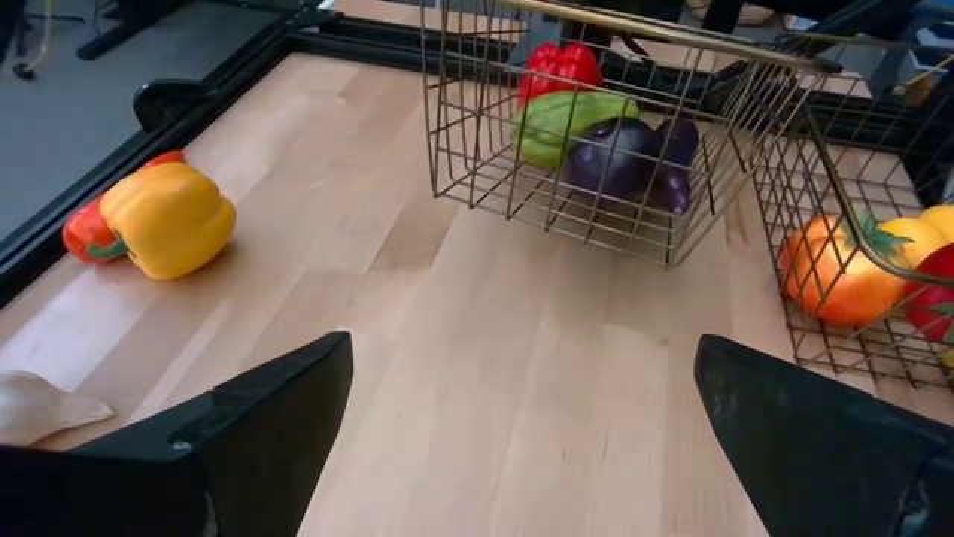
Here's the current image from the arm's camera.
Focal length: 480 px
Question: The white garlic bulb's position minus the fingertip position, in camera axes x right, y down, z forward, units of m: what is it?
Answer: (-0.261, 0.059, 0.162)

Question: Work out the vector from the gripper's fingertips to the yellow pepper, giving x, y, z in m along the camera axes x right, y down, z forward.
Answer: (-0.230, -0.062, 0.225)

